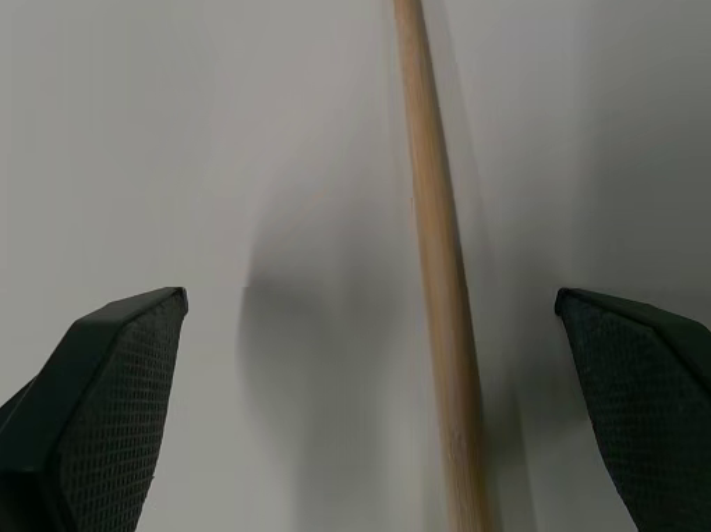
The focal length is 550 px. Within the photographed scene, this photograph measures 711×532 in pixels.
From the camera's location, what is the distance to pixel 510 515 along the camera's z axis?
0.096 meters

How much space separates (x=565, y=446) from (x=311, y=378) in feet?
0.158

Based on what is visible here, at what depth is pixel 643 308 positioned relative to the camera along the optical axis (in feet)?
0.282

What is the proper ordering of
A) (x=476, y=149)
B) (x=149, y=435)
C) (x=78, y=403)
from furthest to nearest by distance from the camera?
(x=476, y=149), (x=149, y=435), (x=78, y=403)

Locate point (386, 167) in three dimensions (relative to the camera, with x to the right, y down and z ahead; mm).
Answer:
(6, -21, 118)

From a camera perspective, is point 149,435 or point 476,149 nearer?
point 149,435

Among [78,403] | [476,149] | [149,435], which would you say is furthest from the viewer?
[476,149]

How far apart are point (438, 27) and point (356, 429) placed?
88 mm

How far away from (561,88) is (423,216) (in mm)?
38

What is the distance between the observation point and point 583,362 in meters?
0.090

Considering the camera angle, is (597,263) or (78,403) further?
(597,263)

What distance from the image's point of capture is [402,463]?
4.09 inches

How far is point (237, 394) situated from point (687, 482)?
0.080m

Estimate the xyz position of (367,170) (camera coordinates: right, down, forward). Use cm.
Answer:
(0.2, -2.0, 11.9)

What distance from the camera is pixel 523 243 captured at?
0.353 feet

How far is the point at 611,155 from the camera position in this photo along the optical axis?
0.353 feet

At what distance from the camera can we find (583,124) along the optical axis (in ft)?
0.360

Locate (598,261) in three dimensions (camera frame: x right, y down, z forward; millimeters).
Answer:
(45, -1, 104)

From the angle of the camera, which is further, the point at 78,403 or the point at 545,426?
the point at 545,426

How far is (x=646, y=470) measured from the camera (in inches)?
2.98

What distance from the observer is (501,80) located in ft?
0.380
